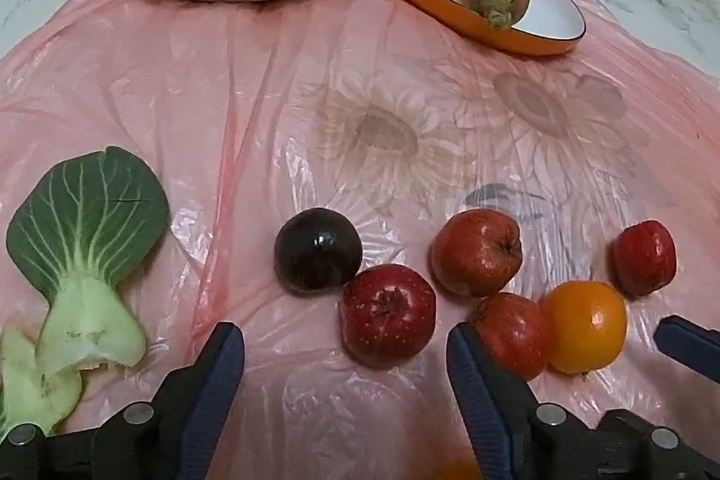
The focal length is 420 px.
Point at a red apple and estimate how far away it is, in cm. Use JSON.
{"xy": [386, 309], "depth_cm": 12.1}
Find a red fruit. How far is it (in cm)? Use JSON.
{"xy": [645, 256], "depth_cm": 15.2}
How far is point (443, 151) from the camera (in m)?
0.179
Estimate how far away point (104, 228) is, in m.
0.123
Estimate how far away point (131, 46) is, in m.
0.182
